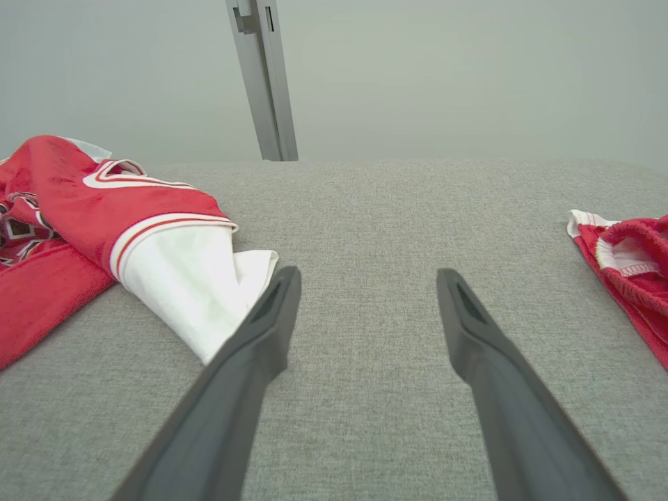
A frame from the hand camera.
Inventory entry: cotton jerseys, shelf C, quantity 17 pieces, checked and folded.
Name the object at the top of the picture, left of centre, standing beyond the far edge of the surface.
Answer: a grey metal post
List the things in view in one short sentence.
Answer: Red and white fabric items lie on the left and right of a grey surface, with a metal post and a pale wall behind and two gripper fingers in front.
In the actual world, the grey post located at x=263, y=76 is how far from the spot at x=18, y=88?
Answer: 18.8 inches
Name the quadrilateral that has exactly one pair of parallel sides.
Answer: a trapezoid (trapezium)
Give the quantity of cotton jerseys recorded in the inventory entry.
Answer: 17 pieces
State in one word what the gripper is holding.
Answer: Nothing
